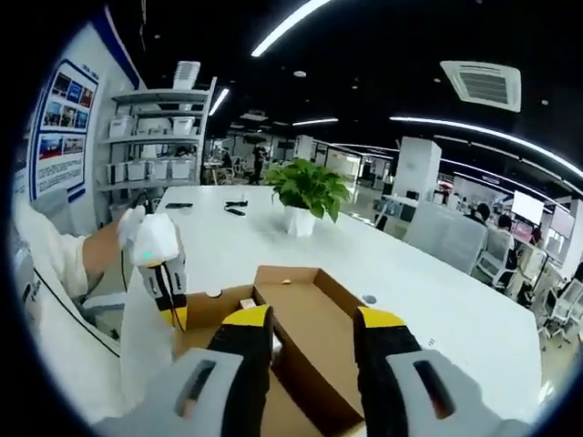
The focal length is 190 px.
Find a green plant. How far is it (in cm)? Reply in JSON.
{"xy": [306, 186], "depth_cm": 74.1}
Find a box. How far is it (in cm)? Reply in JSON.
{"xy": [329, 381], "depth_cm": 16.7}
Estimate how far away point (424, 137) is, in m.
4.138
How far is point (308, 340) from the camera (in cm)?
23.7
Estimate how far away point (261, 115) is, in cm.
457.6
